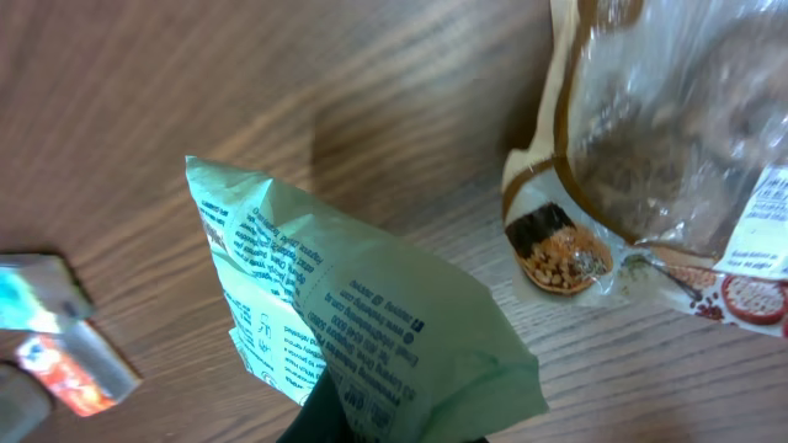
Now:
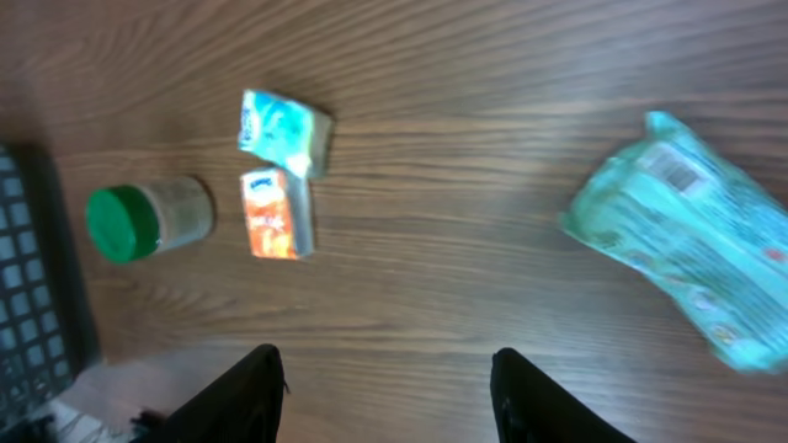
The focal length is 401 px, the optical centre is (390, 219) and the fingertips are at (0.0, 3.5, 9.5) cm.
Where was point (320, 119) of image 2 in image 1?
[39, 267]
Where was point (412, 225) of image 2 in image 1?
[194, 320]
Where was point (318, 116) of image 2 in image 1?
[31, 266]
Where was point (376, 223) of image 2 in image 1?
[166, 331]
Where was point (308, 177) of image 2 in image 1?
[77, 322]
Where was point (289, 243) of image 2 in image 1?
[97, 393]
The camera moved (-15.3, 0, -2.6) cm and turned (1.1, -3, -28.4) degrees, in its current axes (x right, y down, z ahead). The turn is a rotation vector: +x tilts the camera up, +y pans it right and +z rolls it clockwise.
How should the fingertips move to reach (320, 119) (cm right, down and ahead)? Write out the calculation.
Match in image 1: (39, 267)
Lens distortion: small
With the camera's turn undone = (39, 267) rotated by (-1.1, 3, 28.4) degrees = (91, 112)
Parallax in x = 91 − 320 = -229 px
Pixels from centre = 91 − 390 = -299 px
Depth = (focal length × move right − pixels from centre × move ahead) ÷ parallax = (401 × (-15.3) − (-299) × (-2.6)) ÷ (-229) = (-6135.3 − 777.4) ÷ (-229) = -6912.7 ÷ (-229) = 30.2 cm
Right of the camera = (x − centre x) × depth ÷ focal length = (320 − 390) × 30.2 ÷ 401 = -5.3 cm
Down from the camera = (y − centre y) × depth ÷ focal length = (119 − 219) × 30.2 ÷ 401 = -7.5 cm
From the fingertips = (right, down, depth) − fingertips = (-5.3, -7.5, 30.2) − (0.0, 3.5, 9.5) = (-5.3, -11.0, 20.7) cm
Would closing now pinch that exact spot? no
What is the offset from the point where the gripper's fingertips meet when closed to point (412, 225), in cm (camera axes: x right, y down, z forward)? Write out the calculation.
Match in image 1: (194, 320)
Lens distortion: small
With the camera's turn undone = (194, 320) rotated by (-1.1, 3, 28.4) degrees = (193, 227)
Parallax in x = 193 − 412 = -219 px
Pixels from centre = 193 − 390 = -197 px
Depth = (focal length × move right − pixels from centre × move ahead) ÷ parallax = (401 × (-15.3) − (-197) × (-2.6)) ÷ (-219) = (-6135.3 − 512.2) ÷ (-219) = -6647.5 ÷ (-219) = 30.4 cm
Right of the camera = (x − centre x) × depth ÷ focal length = (412 − 390) × 30.4 ÷ 401 = 1.7 cm
Down from the camera = (y − centre y) × depth ÷ focal length = (225 − 219) × 30.4 ÷ 401 = 0.5 cm
From the fingertips = (right, down, depth) − fingertips = (1.7, 0.5, 30.4) − (0.0, 3.5, 9.5) = (1.7, -3.0, 20.9) cm
Would closing now pinch that exact spot? no
